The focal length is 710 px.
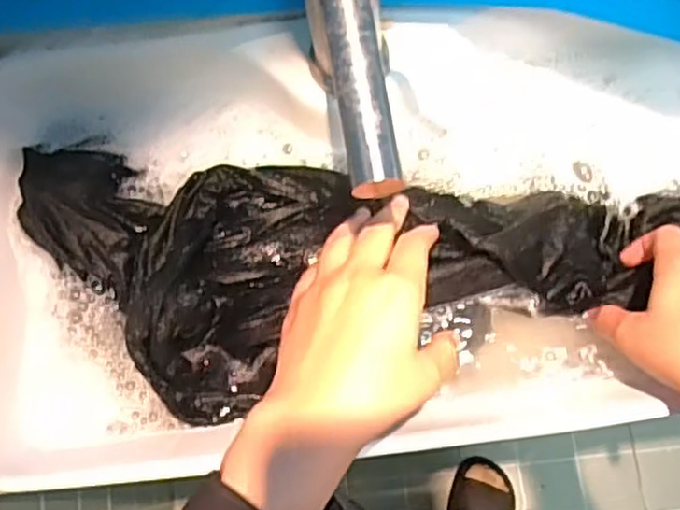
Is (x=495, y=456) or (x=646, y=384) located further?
(x=495, y=456)

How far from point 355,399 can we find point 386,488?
0.946 metres

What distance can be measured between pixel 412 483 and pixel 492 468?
14.0cm

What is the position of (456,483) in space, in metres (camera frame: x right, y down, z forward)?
(0.198, 0.389, 1.218)

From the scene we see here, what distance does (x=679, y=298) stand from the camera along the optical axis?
396 millimetres

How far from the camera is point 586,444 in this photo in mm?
1222

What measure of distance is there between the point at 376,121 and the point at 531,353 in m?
0.224

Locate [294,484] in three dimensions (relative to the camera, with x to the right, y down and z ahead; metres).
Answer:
(-0.020, 0.100, 0.313)

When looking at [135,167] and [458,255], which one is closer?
[458,255]

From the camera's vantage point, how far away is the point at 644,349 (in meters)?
0.400

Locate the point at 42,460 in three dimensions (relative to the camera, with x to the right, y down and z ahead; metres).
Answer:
(-0.189, 0.131, 0.459)

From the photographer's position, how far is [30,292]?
19.61 inches

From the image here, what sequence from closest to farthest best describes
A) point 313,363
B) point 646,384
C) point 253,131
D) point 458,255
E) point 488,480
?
point 313,363
point 646,384
point 458,255
point 253,131
point 488,480

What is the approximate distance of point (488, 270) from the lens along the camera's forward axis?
469 millimetres

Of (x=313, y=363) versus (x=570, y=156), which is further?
(x=570, y=156)

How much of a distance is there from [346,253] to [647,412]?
0.202 metres

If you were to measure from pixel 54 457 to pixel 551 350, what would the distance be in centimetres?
33.0

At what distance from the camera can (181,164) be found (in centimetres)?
52.7

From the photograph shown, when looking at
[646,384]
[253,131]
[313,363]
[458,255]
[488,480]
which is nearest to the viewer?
[313,363]

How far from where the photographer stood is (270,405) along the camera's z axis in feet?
1.099

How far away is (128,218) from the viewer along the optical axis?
0.510 m

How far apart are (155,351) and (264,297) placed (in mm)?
81

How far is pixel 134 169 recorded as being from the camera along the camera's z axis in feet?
1.738
